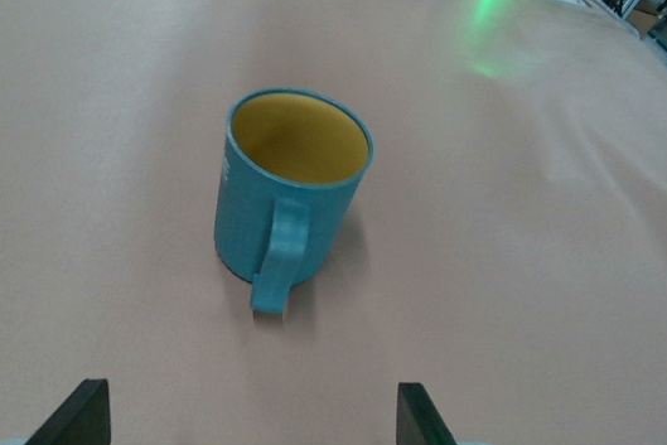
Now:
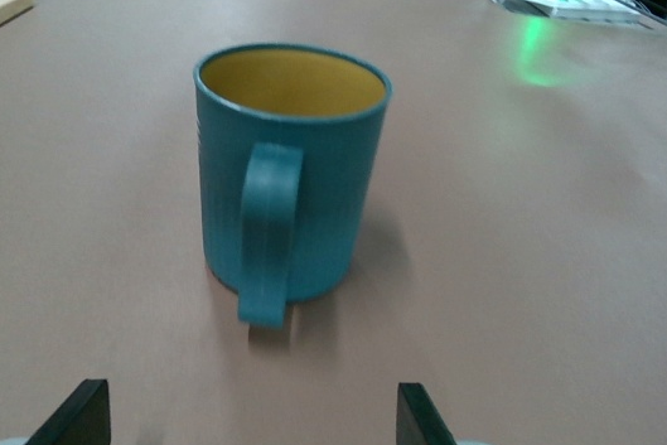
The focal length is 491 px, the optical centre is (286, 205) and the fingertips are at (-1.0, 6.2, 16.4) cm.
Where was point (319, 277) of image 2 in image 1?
[305, 272]
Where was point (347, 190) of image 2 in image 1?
[334, 222]
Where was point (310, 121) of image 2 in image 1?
[318, 188]
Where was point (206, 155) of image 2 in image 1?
[231, 190]
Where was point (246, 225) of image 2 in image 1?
[269, 259]
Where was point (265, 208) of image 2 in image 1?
[284, 250]
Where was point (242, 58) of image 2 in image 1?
[260, 103]
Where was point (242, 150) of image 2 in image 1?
[264, 197]
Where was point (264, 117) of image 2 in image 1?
[285, 183]
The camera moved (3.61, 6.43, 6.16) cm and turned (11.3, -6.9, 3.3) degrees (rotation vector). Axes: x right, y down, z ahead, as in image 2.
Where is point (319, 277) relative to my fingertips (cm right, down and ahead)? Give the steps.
In image 1: (305, 272)
Lens distortion: small
Corrected for the turn = (305, 272) rotated by (-11.3, 6.9, -3.3) degrees = (374, 373)
Shift in y = 373 - 277 = 96 px
Pixels from centre = 373 - 205 = 168 px
Depth = (focal length * move down - pixels from centre * move ahead) / shift = (491 * 6.43 - 168 * 6.16) / 96 = (3157.13 - 1034.88) / 96 = 2122.25 / 96 = 22.1 cm
Right of the camera = (x - centre x) * depth / focal length = (319 - 286) * 22.1 / 491 = 1.5 cm
Down from the camera = (y - centre y) * depth / focal length = (277 - 205) * 22.1 / 491 = 3.2 cm
Offset = (right, down, depth) - fingertips = (1.5, 3.2, 22.1) - (-1.0, 6.2, 16.4) = (2.5, -3.0, 5.7) cm
If I closed now, would that point be between the fingertips? no
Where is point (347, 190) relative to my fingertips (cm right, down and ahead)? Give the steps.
In image 1: (334, 222)
Lens distortion: small
Corrected for the turn = (334, 222) rotated by (-11.3, 6.9, -3.3) degrees = (401, 318)
Shift in y = 318 - 190 = 128 px
Pixels from centre = 318 - 205 = 113 px
Depth = (focal length * move down - pixels from centre * move ahead) / shift = (491 * 6.43 - 113 * 6.16) / 128 = (3157.13 - 696.08) / 128 = 2461.05 / 128 = 19.2 cm
Right of the camera = (x - centre x) * depth / focal length = (347 - 286) * 19.2 / 491 = 2.4 cm
Down from the camera = (y - centre y) * depth / focal length = (190 - 205) * 19.2 / 491 = -0.6 cm
Offset = (right, down, depth) - fingertips = (2.4, -0.6, 19.2) - (-1.0, 6.2, 16.4) = (3.4, -6.8, 2.8) cm
If I closed now, would that point be between the fingertips? no
